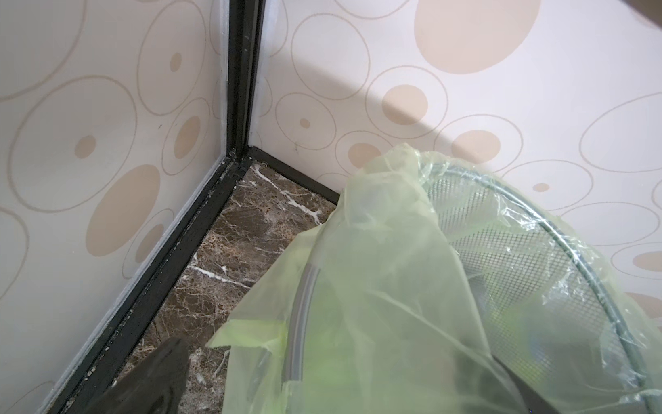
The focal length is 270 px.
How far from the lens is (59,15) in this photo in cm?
14.3

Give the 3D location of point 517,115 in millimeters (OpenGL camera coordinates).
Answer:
(217, 100, -321)

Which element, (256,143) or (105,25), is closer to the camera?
(105,25)

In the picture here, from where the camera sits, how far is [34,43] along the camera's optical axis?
0.138 m

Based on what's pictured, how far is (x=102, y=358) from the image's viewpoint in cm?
34.6

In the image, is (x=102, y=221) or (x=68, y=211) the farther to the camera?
(x=102, y=221)

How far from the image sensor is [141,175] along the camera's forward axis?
28.9 centimetres

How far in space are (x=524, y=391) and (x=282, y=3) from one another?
364 mm

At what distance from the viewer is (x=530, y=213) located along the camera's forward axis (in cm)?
23.3

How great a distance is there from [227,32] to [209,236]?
259 millimetres

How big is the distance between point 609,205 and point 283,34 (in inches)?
18.79

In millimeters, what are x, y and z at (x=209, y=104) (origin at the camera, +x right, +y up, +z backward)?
(-169, 133, -367)

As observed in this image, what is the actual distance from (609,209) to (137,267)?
2.161 ft

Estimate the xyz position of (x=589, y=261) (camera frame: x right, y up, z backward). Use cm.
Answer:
(20.3, -3.9, -22.2)

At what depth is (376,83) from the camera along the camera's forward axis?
0.343 meters

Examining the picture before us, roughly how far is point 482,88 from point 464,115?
0.125 feet

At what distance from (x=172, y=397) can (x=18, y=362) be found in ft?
0.954

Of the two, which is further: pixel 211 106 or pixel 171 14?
pixel 211 106

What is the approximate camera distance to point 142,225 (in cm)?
34.0

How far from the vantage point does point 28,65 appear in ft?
0.458

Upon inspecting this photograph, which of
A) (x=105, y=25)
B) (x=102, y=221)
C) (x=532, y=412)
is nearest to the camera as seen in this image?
(x=532, y=412)

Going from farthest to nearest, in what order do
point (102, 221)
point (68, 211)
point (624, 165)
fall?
1. point (624, 165)
2. point (102, 221)
3. point (68, 211)

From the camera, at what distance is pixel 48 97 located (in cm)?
15.8
